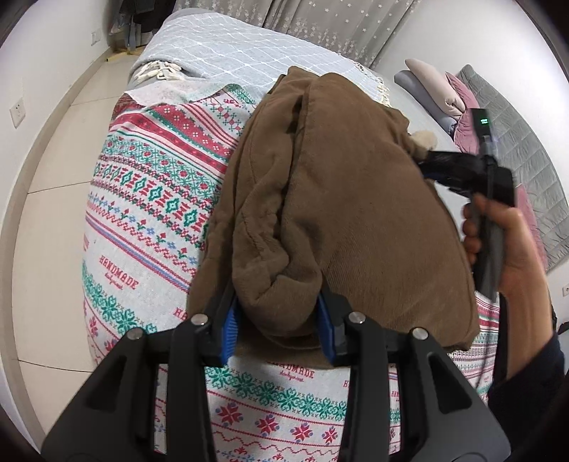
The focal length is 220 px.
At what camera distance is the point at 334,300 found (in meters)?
0.088

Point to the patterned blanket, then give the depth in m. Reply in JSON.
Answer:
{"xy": [149, 198], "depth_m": 0.141}

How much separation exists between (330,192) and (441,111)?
4.911 feet

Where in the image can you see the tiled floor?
(46, 185)

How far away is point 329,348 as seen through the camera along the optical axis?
2.66 inches

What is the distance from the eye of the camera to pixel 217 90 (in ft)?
0.762

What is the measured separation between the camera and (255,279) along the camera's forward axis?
0.094 meters

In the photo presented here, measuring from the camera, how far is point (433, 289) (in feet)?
0.406

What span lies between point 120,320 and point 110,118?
96.3 cm

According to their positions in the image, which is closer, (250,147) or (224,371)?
(224,371)

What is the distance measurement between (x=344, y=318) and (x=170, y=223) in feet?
0.410

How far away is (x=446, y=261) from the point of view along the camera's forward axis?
132mm

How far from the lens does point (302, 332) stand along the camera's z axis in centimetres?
9.6

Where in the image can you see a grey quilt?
(515, 149)

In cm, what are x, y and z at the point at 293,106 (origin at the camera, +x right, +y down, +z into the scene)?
(1.3, -9.3, 15.5)

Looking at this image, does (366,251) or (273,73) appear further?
(273,73)

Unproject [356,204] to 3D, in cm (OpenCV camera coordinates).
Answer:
(4.7, -1.2, 12.4)

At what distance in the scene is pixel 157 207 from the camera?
141 millimetres

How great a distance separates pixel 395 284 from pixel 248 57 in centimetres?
50.9

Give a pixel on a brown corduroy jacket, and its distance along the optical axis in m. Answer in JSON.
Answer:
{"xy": [355, 213], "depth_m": 0.122}

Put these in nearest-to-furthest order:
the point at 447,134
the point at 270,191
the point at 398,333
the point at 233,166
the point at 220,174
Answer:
1. the point at 398,333
2. the point at 270,191
3. the point at 233,166
4. the point at 220,174
5. the point at 447,134

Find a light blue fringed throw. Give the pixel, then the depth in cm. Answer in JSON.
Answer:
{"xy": [227, 46], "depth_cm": 38.4}
